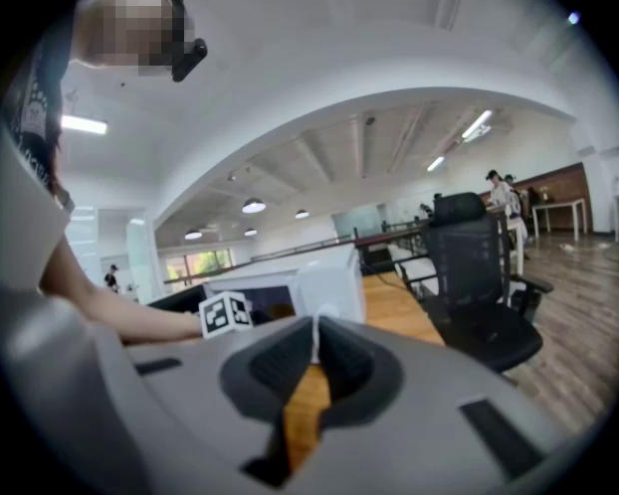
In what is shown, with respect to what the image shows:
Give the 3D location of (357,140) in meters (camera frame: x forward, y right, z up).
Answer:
(3.480, 1.318, 2.962)

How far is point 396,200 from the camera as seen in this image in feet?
16.437

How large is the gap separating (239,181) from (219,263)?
3386 millimetres

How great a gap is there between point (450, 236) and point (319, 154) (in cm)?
458.9

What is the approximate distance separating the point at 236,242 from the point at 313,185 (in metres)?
4.001

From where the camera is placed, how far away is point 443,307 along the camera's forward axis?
51.0cm

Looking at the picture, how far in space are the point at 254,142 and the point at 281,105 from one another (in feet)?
1.503

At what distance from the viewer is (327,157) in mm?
4450

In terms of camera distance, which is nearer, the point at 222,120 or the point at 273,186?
the point at 222,120

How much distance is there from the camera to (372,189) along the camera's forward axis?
5.271 meters

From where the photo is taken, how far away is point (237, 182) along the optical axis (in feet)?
14.170

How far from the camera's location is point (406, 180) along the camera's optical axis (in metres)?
4.778

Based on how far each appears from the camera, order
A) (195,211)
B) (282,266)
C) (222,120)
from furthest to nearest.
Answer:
(195,211), (222,120), (282,266)

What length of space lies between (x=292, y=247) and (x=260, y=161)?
11.295 feet

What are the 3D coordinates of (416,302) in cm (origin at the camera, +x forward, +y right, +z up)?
(45.4, 38.5, -20.3)

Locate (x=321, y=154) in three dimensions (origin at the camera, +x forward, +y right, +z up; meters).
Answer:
(4.223, 0.375, 2.923)

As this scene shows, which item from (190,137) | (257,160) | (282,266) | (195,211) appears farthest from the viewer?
(195,211)

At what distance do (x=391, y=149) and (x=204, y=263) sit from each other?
7.868 metres

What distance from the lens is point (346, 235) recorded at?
226.30 inches

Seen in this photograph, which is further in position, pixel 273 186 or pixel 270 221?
pixel 270 221

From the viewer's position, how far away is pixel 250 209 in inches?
134.69

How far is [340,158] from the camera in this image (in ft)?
14.991

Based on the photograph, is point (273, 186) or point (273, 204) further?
point (273, 204)
